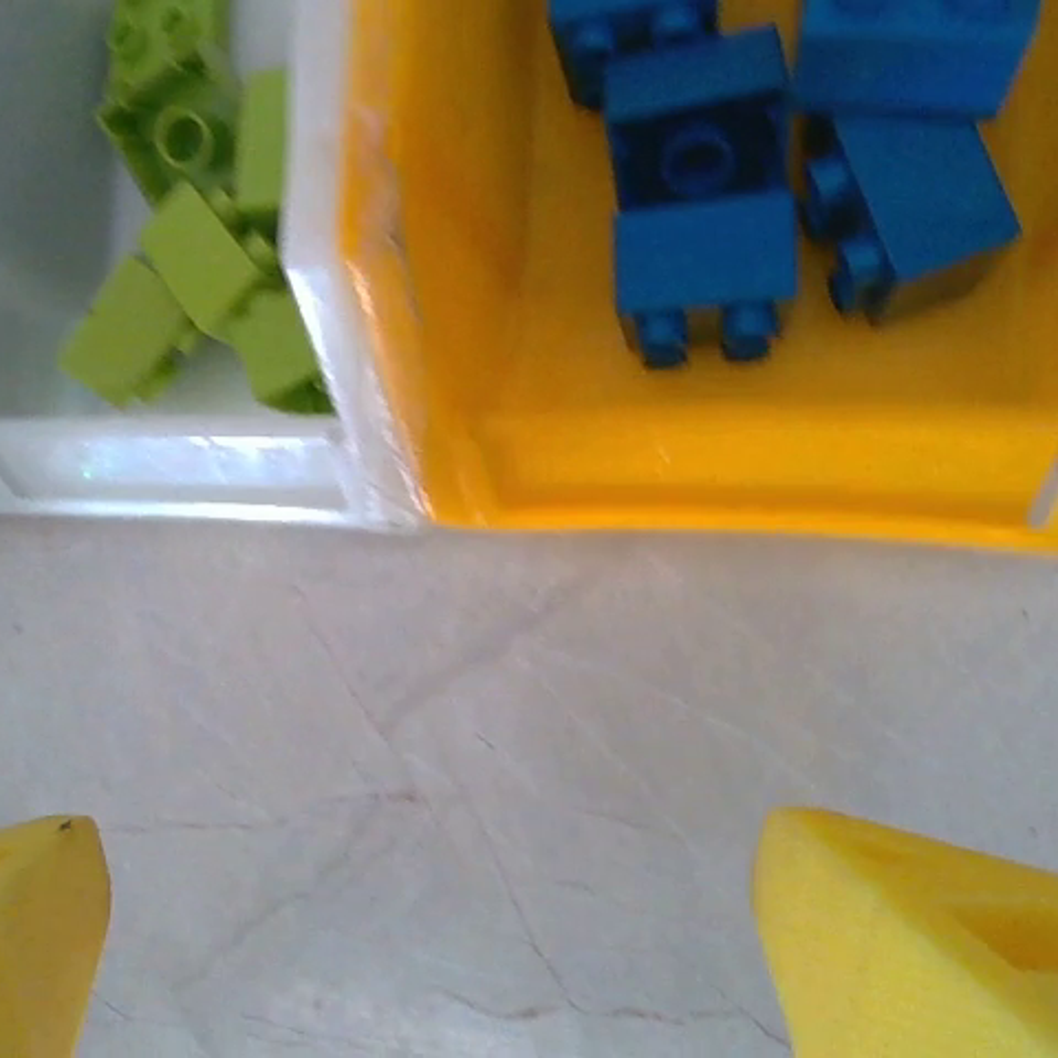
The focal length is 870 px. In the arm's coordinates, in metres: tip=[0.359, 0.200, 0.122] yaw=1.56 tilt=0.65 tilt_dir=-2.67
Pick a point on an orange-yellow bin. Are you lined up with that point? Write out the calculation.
Orange-yellow bin: pixel (964, 424)
Where the gripper would land, going straight down: (586, 736)
Error right in the picture ≈ 0.066 m
Error up in the picture ≈ 0.055 m
Picture right, in the arm's axes = (cos(yaw), sin(yaw)) = (cos(1.56), sin(1.56)) = (0.011, 1.000)
Picture up, in the arm's axes = (-sin(yaw), cos(yaw)) = (-1.000, 0.011)
Move = error right × picture right + error up × picture up = 0.066 × (0.011, 1.000) + 0.055 × (-1.000, 0.011) = (-0.054, 0.067) m
New position = tip + move = (0.359, 0.200) + (-0.054, 0.067) = (0.305, 0.267) m
Distance to move = √((-0.054)² + 0.067²) = 0.086 m
Lined up (within 0.02 m)? 0.086 ≥ 0.02, so no
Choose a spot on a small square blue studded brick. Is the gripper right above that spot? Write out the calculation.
Small square blue studded brick: pixel (695, 111)
Where the gripper would land, going straight down: (586, 736)
Error right in the picture ≈ 0.030 m
Error up in the picture ≈ 0.118 m
Picture right, in the arm's axes = (cos(yaw), sin(yaw)) = (cos(1.56), sin(1.56)) = (0.011, 1.000)
Picture up, in the arm's axes = (-sin(yaw), cos(yaw)) = (-1.000, 0.011)
Move = error right × picture right + error up × picture up = 0.030 × (0.011, 1.000) + 0.118 × (-1.000, 0.011) = (-0.118, 0.031) m
New position = tip + move = (0.359, 0.200) + (-0.118, 0.031) = (0.241, 0.231) m
Distance to move = √((-0.118)² + 0.031²) = 0.122 m
Lined up (within 0.02 m)? 0.122 ≥ 0.02, so no
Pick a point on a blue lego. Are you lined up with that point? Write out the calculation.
Blue lego: pixel (876, 56)
Where the gripper would land, going straight down: (586, 736)
Error right in the picture ≈ 0.058 m
Error up in the picture ≈ 0.113 m
Picture right, in the arm's axes = (cos(yaw), sin(yaw)) = (cos(1.56), sin(1.56)) = (0.011, 1.000)
Picture up, in the arm's axes = (-sin(yaw), cos(yaw)) = (-1.000, 0.011)
Move = error right × picture right + error up × picture up = 0.058 × (0.011, 1.000) + 0.113 × (-1.000, 0.011) = (-0.112, 0.059) m
New position = tip + move = (0.359, 0.200) + (-0.112, 0.059) = (0.247, 0.259) m
Distance to move = √((-0.112)² + 0.059²) = 0.127 m
Lined up (within 0.02 m)? 0.127 ≥ 0.02, so no
